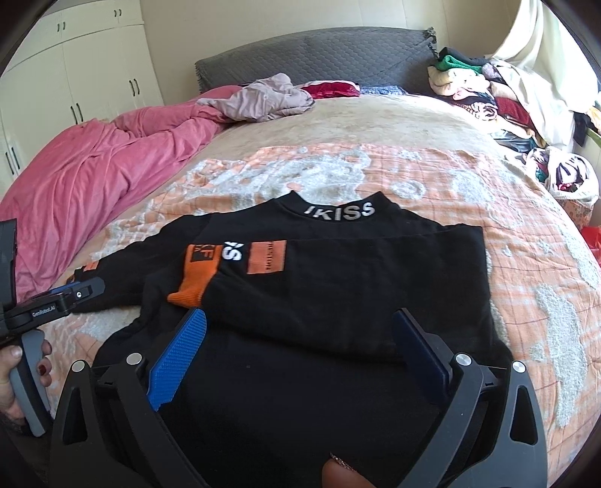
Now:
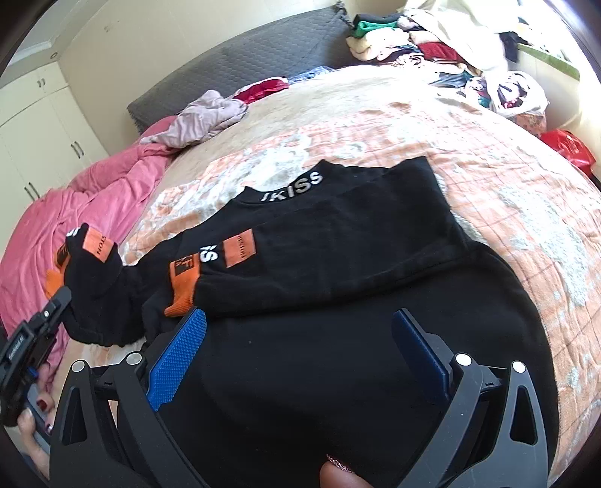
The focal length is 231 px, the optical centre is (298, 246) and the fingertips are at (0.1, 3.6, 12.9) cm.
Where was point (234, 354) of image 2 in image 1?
[227, 372]
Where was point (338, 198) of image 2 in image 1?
[384, 241]
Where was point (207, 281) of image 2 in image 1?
[221, 282]
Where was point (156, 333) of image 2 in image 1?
[153, 314]
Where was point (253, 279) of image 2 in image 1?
[271, 299]
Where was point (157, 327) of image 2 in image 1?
[155, 308]
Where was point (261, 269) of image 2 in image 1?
[283, 291]
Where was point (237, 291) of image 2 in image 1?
[251, 307]
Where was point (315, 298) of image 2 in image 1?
[329, 347]
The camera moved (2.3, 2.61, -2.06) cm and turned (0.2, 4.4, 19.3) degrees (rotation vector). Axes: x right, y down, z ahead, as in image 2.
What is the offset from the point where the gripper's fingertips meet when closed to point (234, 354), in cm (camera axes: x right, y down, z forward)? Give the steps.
Match in image 1: (227, 372)
Lens distortion: too large to triangulate
Depth ≈ 17.8 cm
Right of the camera ≈ -5.6 cm
Down from the camera ≈ 9.3 cm
From the fingertips = (right, down, depth) - fingertips = (-5.6, 9.3, 17.8) - (0.1, 3.6, 12.9) = (-5.7, 5.7, 4.9) cm
Between the fingers? no
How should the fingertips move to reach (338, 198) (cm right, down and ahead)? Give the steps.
Match in image 1: (384, 241)
Lens distortion: too large to triangulate
Depth ≈ 27.8 cm
Right of the camera ≈ 4.9 cm
Down from the camera ≈ -6.0 cm
From the fingertips = (right, down, depth) - fingertips = (4.9, -6.0, 27.8) - (0.1, 3.6, 12.9) = (4.8, -9.6, 14.9) cm
Between the fingers? no
